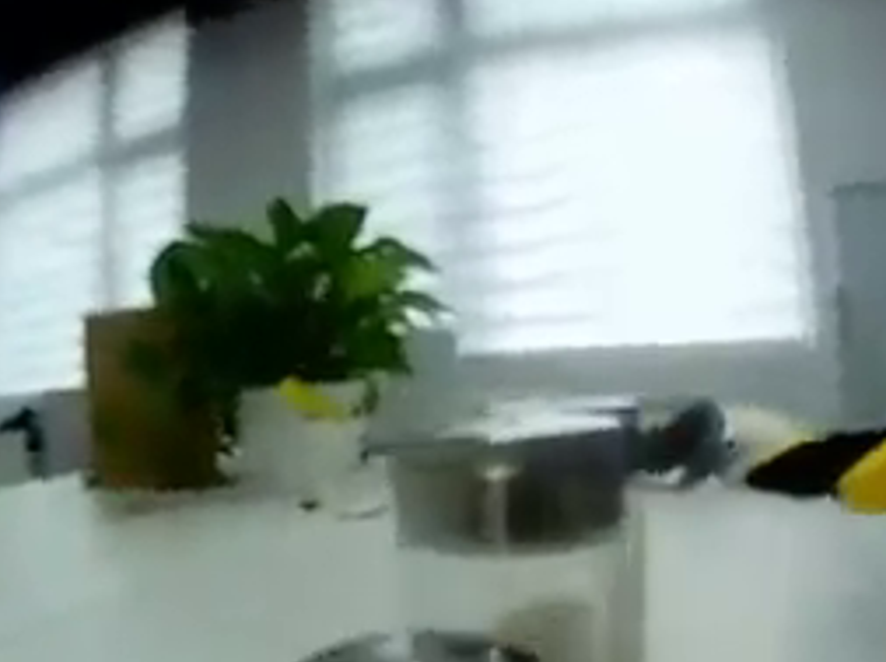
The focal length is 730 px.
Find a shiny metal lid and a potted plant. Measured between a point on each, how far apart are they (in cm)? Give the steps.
Shiny metal lid: pixel (509, 485), depth: about 15.2 cm
Potted plant: pixel (288, 313), depth: about 85.6 cm
Offset across the image: about 26.8 cm
Depth offset = 85.6 - 15.2 = 70.4 cm
Total distance = sqrt(offset across the image^2 + depth offset^2) = sqrt(26.8^2 + 70.4^2) = 75.3 cm
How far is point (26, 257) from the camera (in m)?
3.346
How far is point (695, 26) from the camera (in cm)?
210.7
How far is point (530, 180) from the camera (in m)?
2.376
